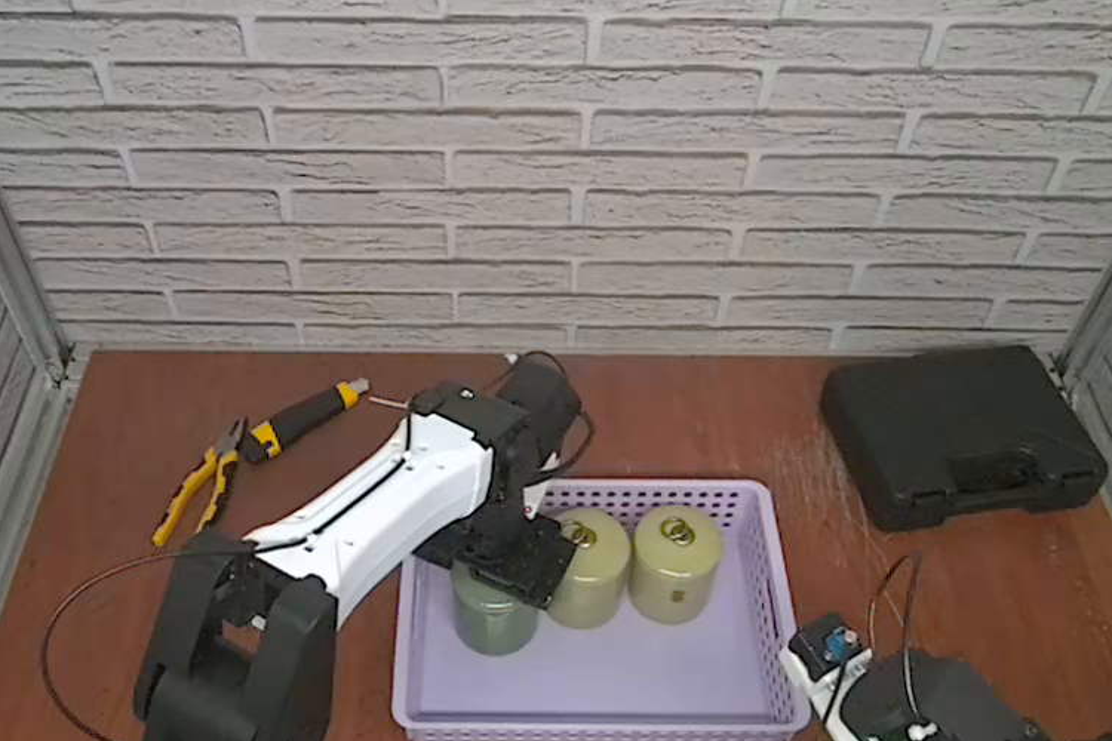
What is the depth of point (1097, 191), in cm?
109.5
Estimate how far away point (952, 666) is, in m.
0.529
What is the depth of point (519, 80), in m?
1.006
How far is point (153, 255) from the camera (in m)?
1.166
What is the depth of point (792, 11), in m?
0.955
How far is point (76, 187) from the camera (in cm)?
110.4
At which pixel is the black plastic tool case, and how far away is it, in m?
(967, 432), 1.088 m
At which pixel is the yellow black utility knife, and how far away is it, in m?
(266, 439), 1.129 m
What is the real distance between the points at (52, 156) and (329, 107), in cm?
28.9
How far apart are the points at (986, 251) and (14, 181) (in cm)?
102.0
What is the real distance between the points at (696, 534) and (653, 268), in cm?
35.4
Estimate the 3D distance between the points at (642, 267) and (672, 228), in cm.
5.6
